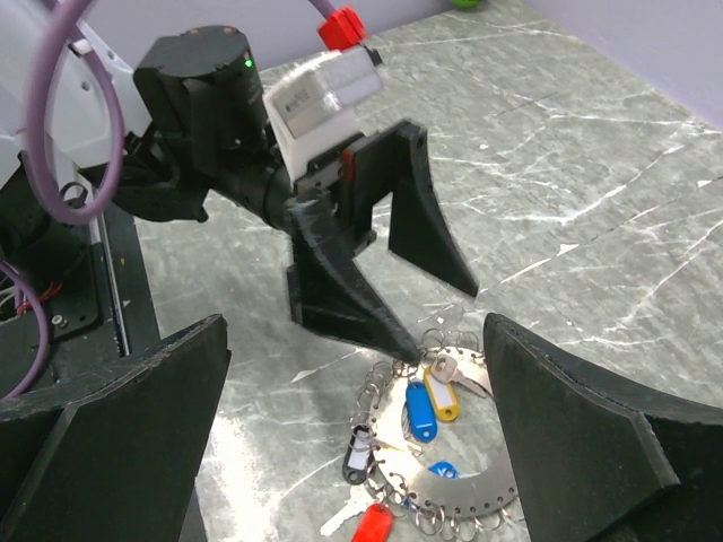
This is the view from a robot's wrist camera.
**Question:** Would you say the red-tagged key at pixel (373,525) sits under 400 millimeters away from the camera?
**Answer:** yes

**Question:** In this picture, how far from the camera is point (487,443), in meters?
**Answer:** 0.365 meters

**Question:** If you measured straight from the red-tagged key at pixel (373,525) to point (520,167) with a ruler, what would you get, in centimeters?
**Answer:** 42.1 centimeters

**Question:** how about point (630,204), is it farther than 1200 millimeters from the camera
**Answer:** no

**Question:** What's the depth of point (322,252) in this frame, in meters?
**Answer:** 0.236 meters

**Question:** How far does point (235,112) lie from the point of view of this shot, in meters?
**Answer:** 0.257 meters

